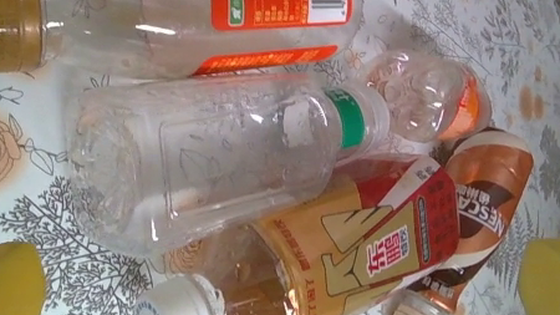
Operator: If the gold-labelled bottle at x=308, y=272 were exchanged with the orange-labelled bottle at x=158, y=10, would the gold-labelled bottle at x=308, y=272 have to travel leftward in the camera's view?
Robot: Yes.
Operator: If someone pokes the left side of the orange-labelled bottle at x=158, y=10 from the camera's perspective, does it slide farther or closer with respect to the gold-labelled bottle at x=308, y=272?
Robot: Closer.
Operator: If objects were handed over in order from the top of the image to the bottom, which of the orange-labelled bottle at x=158, y=10 or the bare bottle at x=220, y=159 would be handed over first?
Robot: The orange-labelled bottle.
